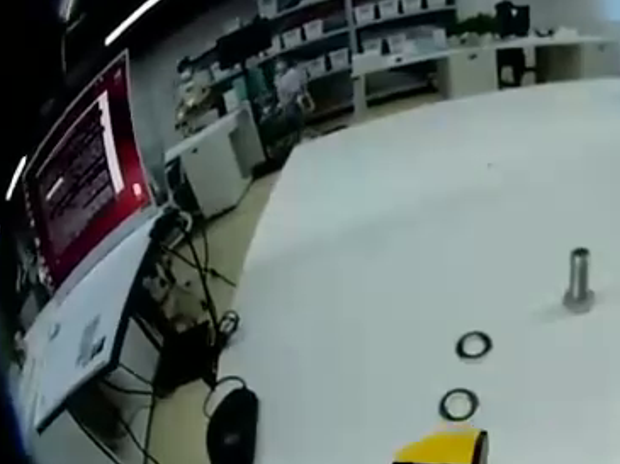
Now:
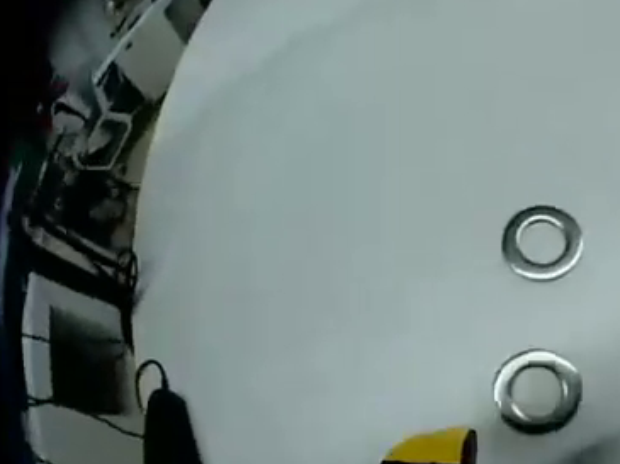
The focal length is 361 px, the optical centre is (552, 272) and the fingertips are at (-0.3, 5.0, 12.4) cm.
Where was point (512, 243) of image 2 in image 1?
[459, 348]
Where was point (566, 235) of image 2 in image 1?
[486, 344]
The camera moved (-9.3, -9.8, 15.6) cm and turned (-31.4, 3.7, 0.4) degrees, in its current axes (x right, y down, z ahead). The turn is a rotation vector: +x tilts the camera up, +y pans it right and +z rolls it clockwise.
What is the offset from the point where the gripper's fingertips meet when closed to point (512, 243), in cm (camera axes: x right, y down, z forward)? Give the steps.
In image 1: (459, 348)
Lens distortion: small
With the camera's turn undone = (459, 348) rotated by (31.4, -3.7, -0.4) degrees = (429, 144)
Shift in y = 144 − 243 = -99 px
Pixels from centre = 144 − 272 = -128 px
Depth = (focal length × move down − pixels from centre × move ahead) / shift = (361 × (-9.8) − (-128) × 15.6) / (-99) = (-3537.8 − (-1996.8)) / (-99) = -1541 / (-99) = 15.6 cm
Right of the camera = (x − centre x) × depth / focal length = (512 − 552) × 15.6 / 361 = -1.7 cm
Down from the camera = (y − centre y) × depth / focal length = (243 − 272) × 15.6 / 361 = -1.3 cm
From the fingertips = (right, down, depth) − fingertips = (-1.7, -1.3, 15.6) − (-0.3, 5.0, 12.4) = (-1.4, -6.3, 3.2) cm
Between the fingers? no
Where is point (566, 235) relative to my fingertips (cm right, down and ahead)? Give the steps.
In image 1: (486, 344)
Lens distortion: small
With the camera's turn undone = (486, 344) rotated by (31.4, -3.7, -0.4) degrees = (457, 140)
Shift in x = 457 − 566 = -109 px
Pixels from centre = 457 − 552 = -95 px
Depth = (focal length × move right − pixels from centre × move ahead) / shift = (361 × (-9.3) − (-95) × 15.6) / (-109) = (-3357.3 − (-1482)) / (-109) = -1875.3 / (-109) = 17.2 cm
Right of the camera = (x − centre x) × depth / focal length = (566 − 552) × 17.2 / 361 = 0.7 cm
Down from the camera = (y − centre y) × depth / focal length = (235 − 272) × 17.2 / 361 = -1.8 cm
From the fingertips = (right, down, depth) − fingertips = (0.7, -1.8, 17.2) − (-0.3, 5.0, 12.4) = (1.0, -6.8, 4.8) cm
Between the fingers? no
